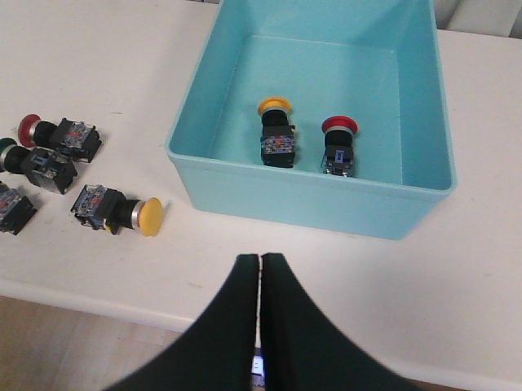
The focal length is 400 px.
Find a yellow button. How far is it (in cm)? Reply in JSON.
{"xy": [151, 212], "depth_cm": 38.8}
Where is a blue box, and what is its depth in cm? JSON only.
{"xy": [360, 60], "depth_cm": 54.0}
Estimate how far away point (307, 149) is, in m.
0.461
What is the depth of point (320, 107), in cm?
49.6
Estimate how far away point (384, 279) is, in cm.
38.2
